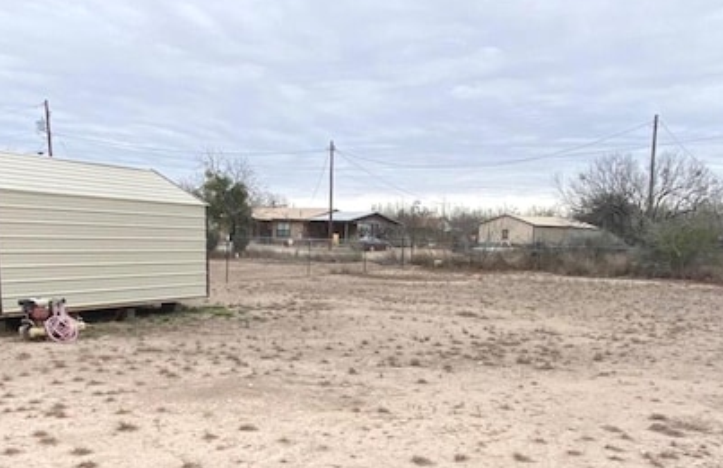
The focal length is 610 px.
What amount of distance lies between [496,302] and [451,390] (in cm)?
824

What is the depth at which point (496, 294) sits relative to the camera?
50.6ft

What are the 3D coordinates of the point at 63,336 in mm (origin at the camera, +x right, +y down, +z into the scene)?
(-3974, 1350, 8071)

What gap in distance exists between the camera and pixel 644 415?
17.1ft

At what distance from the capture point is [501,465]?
3.96m

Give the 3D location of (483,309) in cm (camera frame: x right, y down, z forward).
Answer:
(244, 149, 1251)

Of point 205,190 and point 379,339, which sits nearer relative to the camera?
point 379,339

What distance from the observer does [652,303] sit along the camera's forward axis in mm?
13956

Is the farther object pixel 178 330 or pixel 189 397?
pixel 178 330

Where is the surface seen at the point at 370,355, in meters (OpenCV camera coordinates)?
(0.10, 1.46, 7.50)

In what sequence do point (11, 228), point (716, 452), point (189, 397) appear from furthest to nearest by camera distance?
point (11, 228) > point (189, 397) > point (716, 452)

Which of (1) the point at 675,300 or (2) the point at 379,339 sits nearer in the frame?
(2) the point at 379,339

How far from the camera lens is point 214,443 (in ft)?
13.7

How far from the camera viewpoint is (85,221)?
9.22 meters

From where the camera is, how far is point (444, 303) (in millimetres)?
13303

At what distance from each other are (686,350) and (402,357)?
13.0ft

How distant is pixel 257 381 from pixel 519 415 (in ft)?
8.14

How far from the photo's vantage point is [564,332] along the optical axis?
32.1ft

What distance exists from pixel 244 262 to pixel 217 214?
5.60 metres

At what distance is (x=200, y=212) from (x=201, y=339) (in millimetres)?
3396

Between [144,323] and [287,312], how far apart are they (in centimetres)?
258

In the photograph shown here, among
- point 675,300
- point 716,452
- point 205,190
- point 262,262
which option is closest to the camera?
point 716,452

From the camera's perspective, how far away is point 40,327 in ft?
26.5
